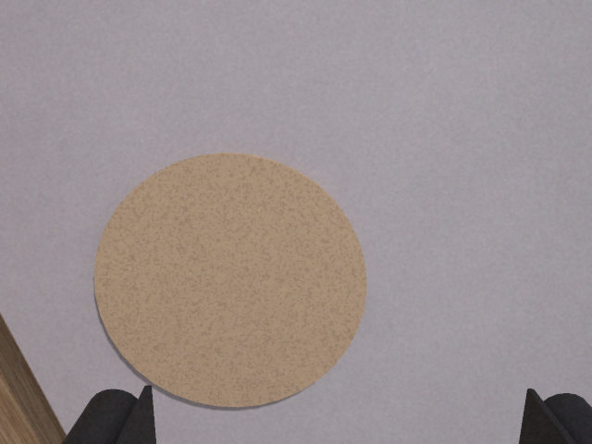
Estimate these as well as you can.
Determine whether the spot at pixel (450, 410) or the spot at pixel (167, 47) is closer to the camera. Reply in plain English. The spot at pixel (167, 47).
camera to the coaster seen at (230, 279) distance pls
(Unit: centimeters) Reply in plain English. Around 17.8 centimetres.
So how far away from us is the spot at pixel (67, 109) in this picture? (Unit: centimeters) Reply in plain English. I'd say 16.5 centimetres.
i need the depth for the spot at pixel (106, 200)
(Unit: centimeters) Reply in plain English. That's 17.3 centimetres.
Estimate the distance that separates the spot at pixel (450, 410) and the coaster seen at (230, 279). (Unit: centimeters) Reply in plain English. It's about 10.6 centimetres.
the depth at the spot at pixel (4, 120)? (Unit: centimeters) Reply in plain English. It's 16.6 centimetres away.
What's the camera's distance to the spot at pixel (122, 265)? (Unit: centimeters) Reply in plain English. Looks like 17.6 centimetres.
